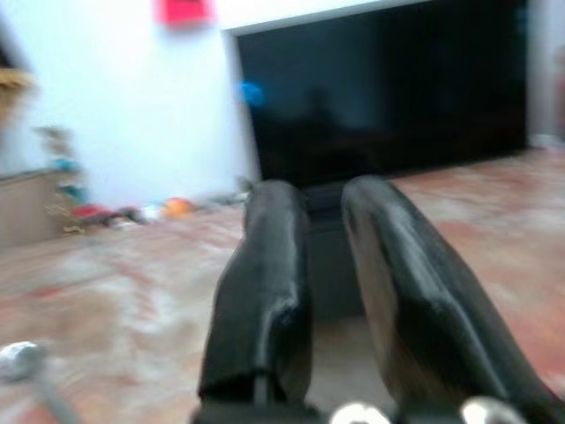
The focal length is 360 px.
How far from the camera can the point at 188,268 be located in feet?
1.882

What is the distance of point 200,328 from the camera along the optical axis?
0.404 metres

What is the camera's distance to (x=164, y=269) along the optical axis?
0.594 meters

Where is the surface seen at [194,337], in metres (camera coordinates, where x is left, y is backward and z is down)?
(0.095, -0.387, 0.141)

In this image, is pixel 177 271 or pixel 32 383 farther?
pixel 177 271

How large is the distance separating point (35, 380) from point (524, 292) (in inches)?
20.43

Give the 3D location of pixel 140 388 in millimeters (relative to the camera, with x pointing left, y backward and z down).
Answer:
(130, -324, 165)

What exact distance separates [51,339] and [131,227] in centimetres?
51.0

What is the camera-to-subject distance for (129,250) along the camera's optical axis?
2.500 feet

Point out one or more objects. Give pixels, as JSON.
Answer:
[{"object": "large black screen", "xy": [380, 98]}]

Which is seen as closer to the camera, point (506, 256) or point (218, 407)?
point (218, 407)

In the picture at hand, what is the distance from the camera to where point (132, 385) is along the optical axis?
12.95 inches

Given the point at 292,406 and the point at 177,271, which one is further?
the point at 177,271

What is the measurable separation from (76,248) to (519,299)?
2.958 feet

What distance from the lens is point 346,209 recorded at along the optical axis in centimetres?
9.1

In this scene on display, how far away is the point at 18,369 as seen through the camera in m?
0.378

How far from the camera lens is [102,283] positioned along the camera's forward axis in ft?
1.912

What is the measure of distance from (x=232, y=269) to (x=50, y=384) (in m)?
0.397
